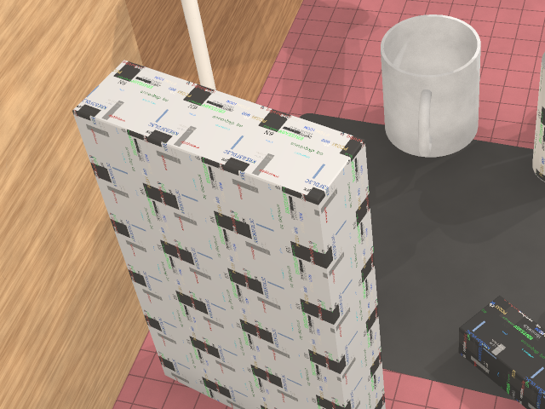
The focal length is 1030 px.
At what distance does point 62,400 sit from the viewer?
1.357 meters

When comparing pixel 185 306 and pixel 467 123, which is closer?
pixel 185 306

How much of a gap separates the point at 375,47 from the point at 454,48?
0.138 m

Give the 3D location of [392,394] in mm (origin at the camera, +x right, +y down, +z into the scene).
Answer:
(95, 151, 820)

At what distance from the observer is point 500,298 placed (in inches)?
32.52

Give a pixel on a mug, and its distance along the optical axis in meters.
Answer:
(431, 95), 0.930 meters

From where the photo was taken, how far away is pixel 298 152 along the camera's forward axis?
0.592 metres

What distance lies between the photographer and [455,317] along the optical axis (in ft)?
2.831

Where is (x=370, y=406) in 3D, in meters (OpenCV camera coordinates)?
(0.073, 0.150, 0.768)

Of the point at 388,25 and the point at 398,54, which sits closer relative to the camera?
the point at 398,54

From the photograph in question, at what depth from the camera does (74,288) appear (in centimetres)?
134.4

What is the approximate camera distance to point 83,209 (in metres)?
1.335

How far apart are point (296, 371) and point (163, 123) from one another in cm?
20.9

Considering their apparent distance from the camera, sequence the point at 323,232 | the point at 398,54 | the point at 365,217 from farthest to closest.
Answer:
the point at 398,54
the point at 365,217
the point at 323,232

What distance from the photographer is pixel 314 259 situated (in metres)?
0.608

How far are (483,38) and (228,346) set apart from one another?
1.704 ft

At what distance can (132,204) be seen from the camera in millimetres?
684

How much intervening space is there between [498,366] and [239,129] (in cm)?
31.6
